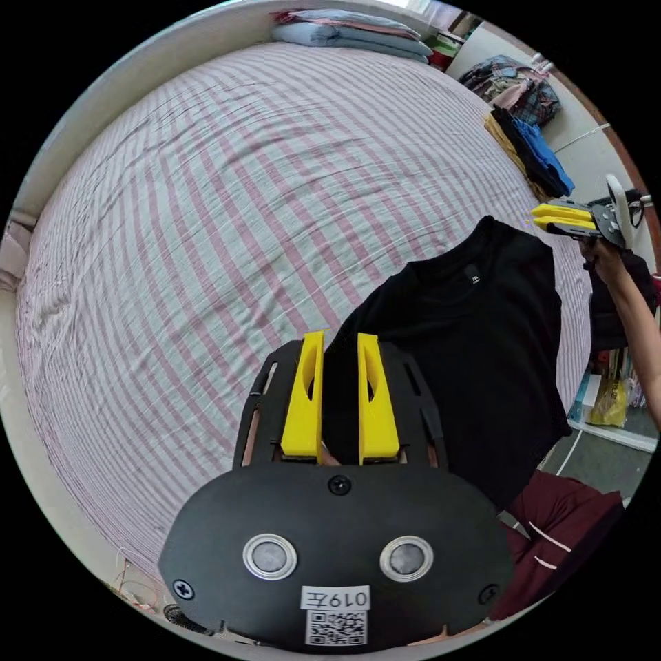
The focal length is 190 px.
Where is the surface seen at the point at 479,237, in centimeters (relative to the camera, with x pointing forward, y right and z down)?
(25.8, 25.6, -17.4)

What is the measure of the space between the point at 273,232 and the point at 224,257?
73 millimetres

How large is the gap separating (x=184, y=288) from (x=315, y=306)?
18.2 cm

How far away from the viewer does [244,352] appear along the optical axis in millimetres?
235

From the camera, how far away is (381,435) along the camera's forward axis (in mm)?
66

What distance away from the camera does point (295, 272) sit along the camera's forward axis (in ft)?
0.78

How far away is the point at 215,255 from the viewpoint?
218 mm

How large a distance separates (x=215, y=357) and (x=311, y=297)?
0.15m

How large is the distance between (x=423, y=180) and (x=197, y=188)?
367mm

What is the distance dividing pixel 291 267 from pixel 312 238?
48 mm

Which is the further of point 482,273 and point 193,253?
point 482,273

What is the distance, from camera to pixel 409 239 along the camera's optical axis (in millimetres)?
247

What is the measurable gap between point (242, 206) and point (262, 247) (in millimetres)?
75

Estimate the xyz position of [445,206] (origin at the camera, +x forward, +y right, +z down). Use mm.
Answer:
(254, 189, -219)

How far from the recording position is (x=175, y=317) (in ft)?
0.69

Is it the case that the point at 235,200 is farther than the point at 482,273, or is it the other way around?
the point at 482,273

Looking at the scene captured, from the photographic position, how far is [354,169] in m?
0.23

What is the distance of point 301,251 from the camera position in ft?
0.77

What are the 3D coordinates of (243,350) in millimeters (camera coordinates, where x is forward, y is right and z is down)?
(234, -117, 18)

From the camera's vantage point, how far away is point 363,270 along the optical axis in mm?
244
